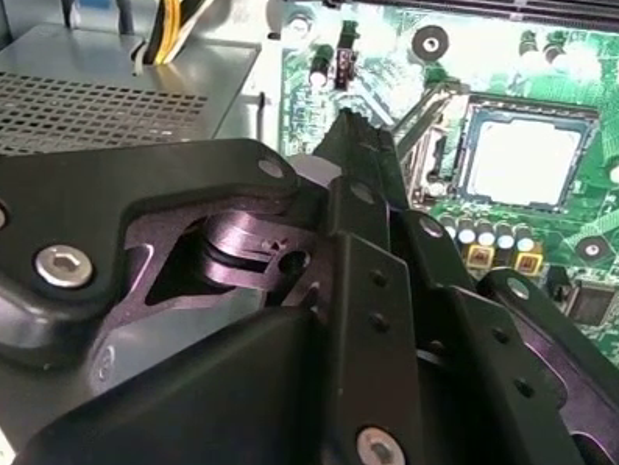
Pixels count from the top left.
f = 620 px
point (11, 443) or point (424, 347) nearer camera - point (11, 443)
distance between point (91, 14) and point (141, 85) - 0.05 m
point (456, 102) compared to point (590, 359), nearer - point (590, 359)
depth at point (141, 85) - 0.19 m
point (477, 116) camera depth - 0.21 m
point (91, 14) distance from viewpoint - 0.22 m
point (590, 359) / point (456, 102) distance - 0.12 m
